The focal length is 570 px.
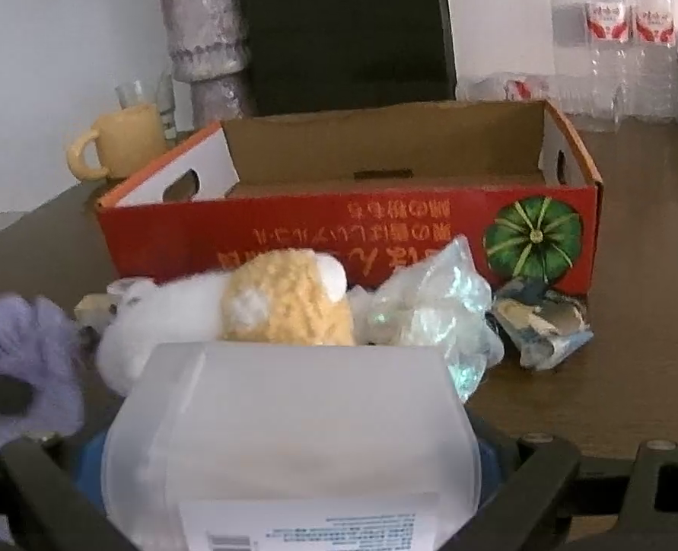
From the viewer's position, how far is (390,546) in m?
0.099

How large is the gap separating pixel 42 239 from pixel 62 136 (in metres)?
0.600

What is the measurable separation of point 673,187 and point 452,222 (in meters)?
0.297

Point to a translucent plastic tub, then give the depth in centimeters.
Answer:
(290, 441), 10.9 centimeters

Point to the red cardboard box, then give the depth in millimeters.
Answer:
(351, 227), 325 millimeters

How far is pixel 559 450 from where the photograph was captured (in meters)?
0.090

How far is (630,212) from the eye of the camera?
0.426 metres

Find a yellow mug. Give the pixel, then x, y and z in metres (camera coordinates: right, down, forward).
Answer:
(122, 140), at (-0.275, -0.175, 0.675)

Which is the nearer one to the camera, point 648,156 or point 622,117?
point 648,156

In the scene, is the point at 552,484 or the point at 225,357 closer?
the point at 552,484

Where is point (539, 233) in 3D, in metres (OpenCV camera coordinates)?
(0.114, -0.024, 0.307)

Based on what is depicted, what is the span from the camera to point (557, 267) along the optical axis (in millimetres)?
317

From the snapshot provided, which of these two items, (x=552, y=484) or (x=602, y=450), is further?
(x=602, y=450)

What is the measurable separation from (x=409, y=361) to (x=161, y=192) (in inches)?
14.44

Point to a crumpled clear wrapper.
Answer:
[431,311]

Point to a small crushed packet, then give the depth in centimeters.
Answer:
[541,326], 26.5 centimeters

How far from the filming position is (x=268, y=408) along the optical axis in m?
0.117

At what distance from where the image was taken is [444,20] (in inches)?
24.49

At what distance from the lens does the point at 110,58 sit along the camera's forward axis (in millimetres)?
912

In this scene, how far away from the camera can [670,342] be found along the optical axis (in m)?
0.279

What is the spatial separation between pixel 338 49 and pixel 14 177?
0.875 m

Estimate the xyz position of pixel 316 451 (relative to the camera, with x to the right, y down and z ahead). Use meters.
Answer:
(-0.004, 0.034, 0.107)
